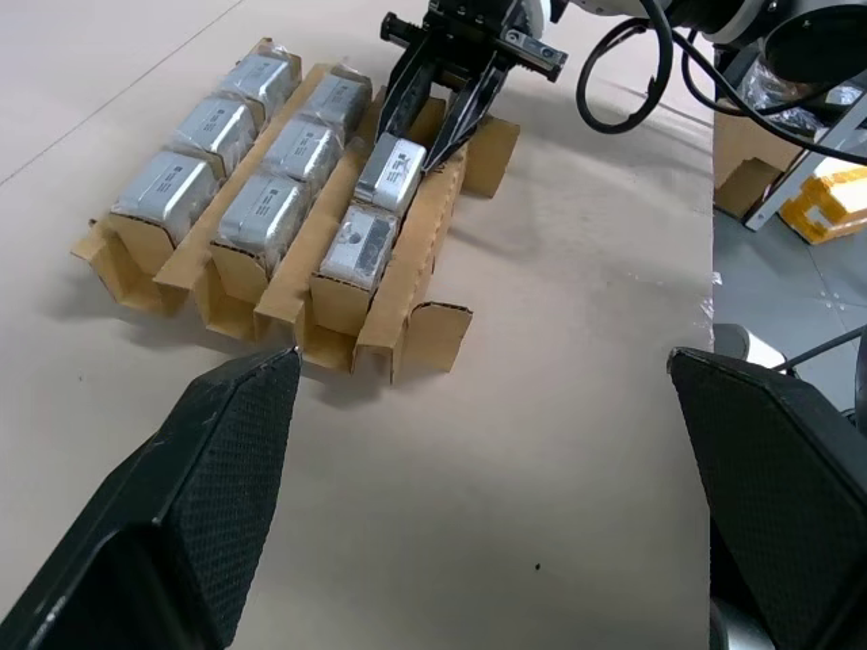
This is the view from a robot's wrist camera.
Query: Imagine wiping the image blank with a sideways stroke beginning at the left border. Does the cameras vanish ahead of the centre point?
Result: Yes
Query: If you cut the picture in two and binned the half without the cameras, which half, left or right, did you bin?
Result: Right
